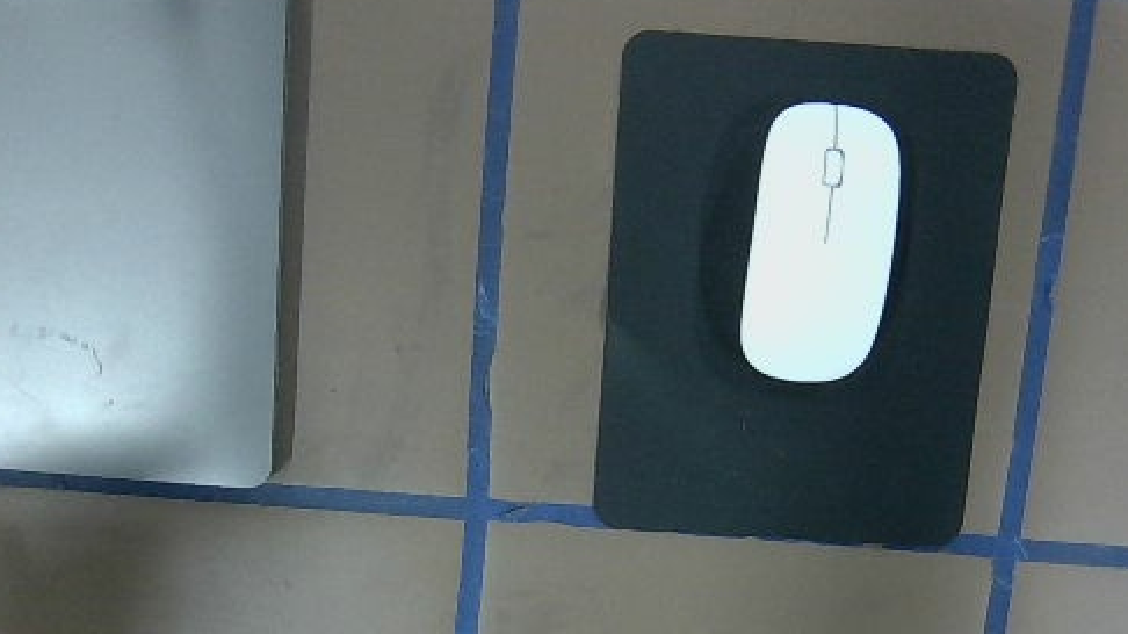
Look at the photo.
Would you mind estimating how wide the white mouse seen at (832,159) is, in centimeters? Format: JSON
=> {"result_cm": 5.8}
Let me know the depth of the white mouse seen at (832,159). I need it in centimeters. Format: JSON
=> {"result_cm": 43.4}
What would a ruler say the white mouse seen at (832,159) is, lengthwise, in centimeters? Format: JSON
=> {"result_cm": 11.2}
